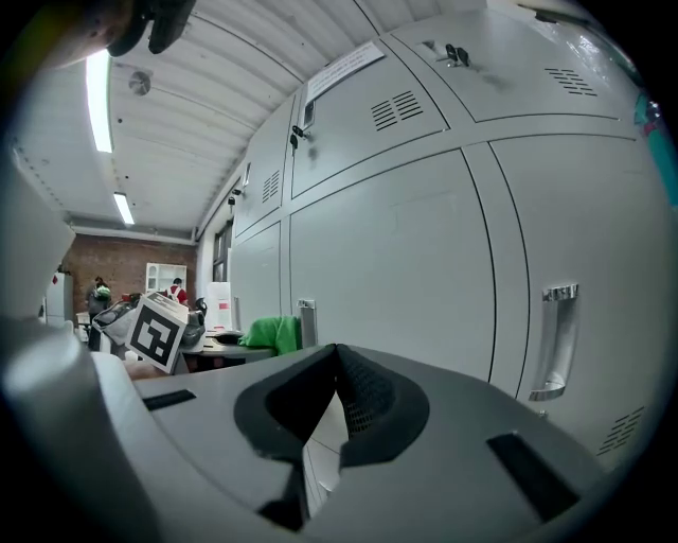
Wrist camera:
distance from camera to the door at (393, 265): 6.4 inches
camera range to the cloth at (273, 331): 8.4 inches
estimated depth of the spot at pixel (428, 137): 5.5 inches
